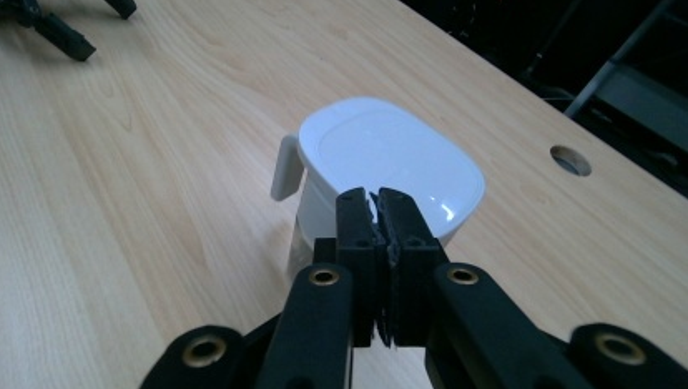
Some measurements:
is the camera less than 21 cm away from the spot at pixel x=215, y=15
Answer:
No.
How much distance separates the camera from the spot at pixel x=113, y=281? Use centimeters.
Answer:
21.8 cm.
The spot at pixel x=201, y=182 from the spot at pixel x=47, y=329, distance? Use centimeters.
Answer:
Looks like 13.0 cm.
